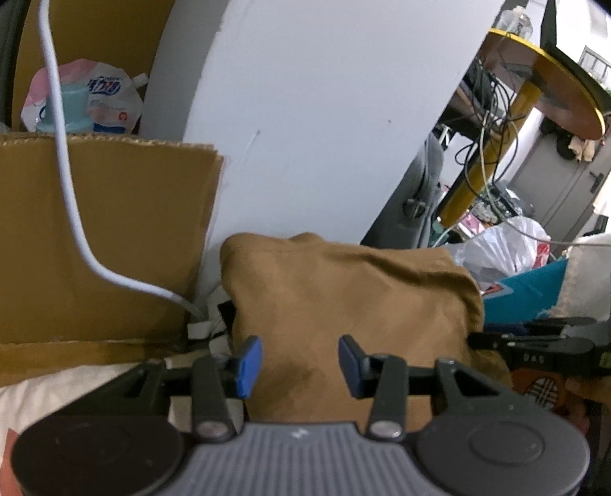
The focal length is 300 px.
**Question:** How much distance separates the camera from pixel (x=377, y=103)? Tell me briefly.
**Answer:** From the viewpoint of this photo, pixel (x=377, y=103) is 23.1 cm away.

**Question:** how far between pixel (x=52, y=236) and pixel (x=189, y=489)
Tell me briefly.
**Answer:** distance from pixel (x=52, y=236) to pixel (x=189, y=489) is roughly 21.1 cm

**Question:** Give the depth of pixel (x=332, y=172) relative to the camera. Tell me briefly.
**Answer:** The z-distance from the camera to pixel (x=332, y=172) is 26.6 cm.

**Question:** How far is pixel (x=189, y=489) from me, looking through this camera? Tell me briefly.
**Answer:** Along the camera's viewing axis, pixel (x=189, y=489) is 3.5 cm out.

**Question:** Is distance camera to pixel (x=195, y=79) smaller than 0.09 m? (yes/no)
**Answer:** No.

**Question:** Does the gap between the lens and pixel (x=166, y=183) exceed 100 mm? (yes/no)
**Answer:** Yes.

